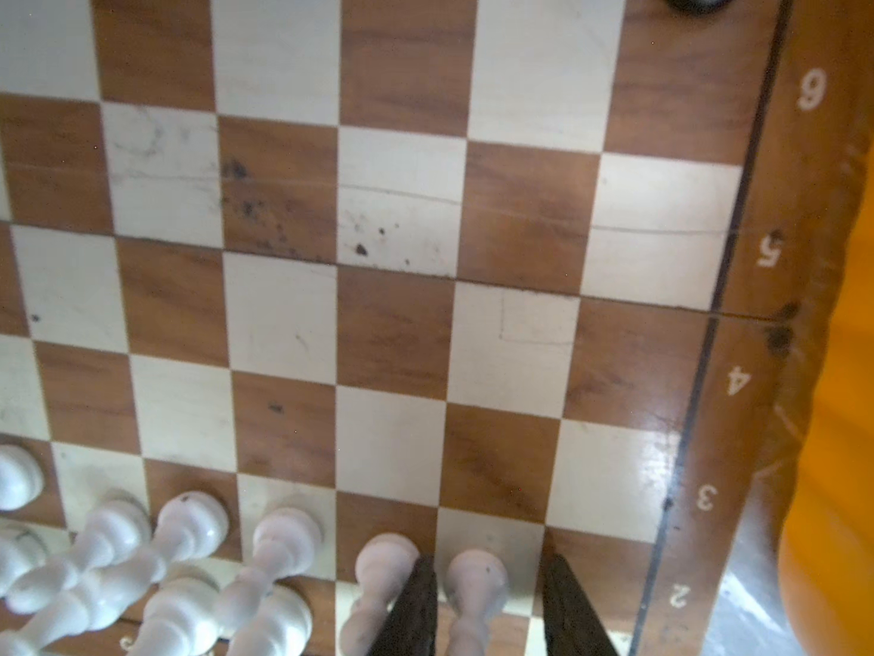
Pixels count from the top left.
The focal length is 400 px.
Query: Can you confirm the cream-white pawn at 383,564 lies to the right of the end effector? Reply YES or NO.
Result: NO
